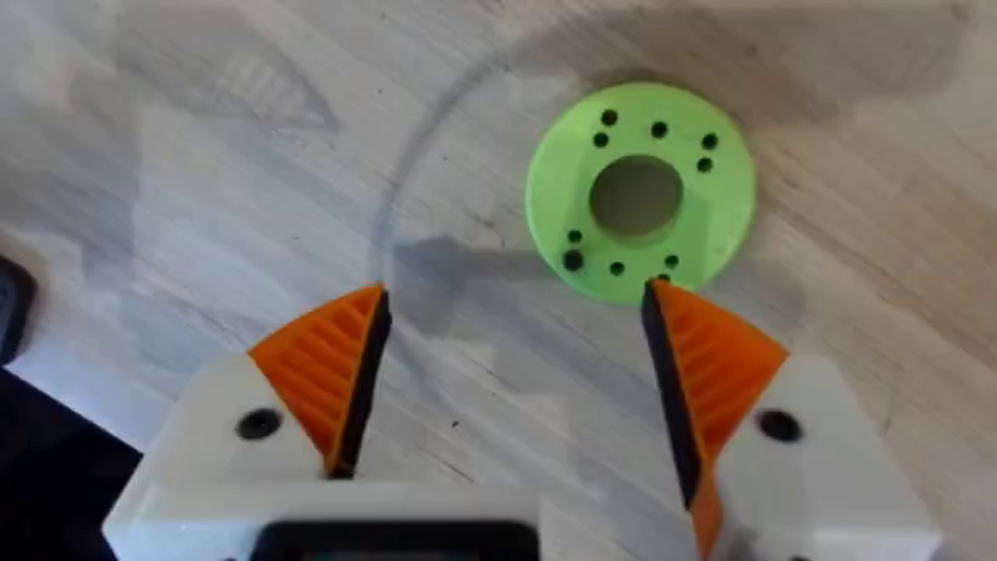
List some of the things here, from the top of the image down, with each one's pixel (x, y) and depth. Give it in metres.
green plastic ring: [712, 218]; 0.219 m
black plastic object: [17, 289]; 0.296 m

